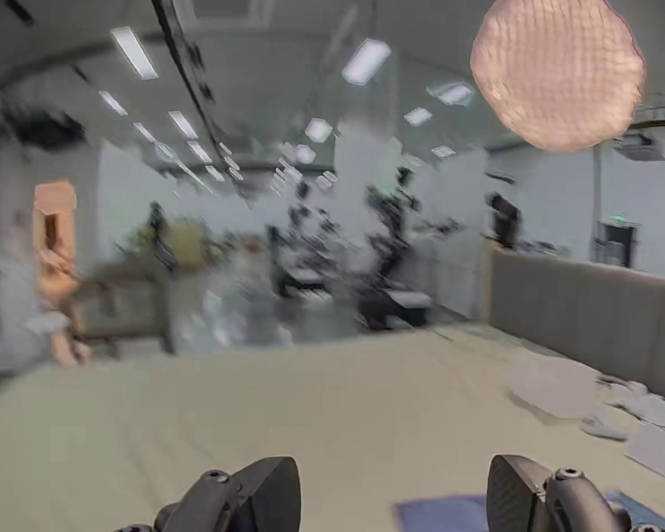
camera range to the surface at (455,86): 7.1 m
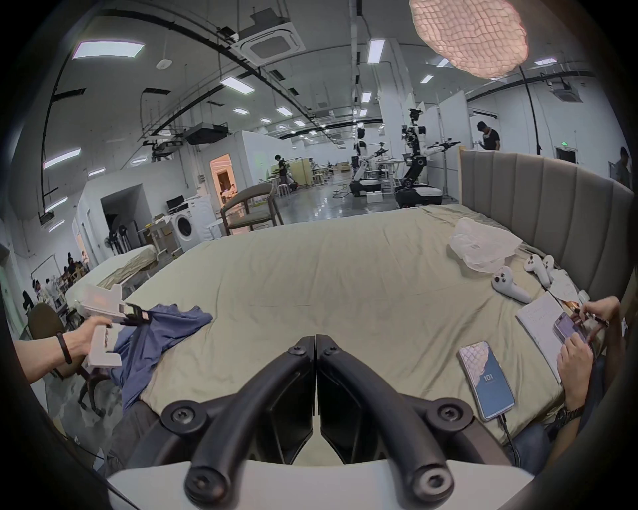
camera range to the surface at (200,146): 6.4 m
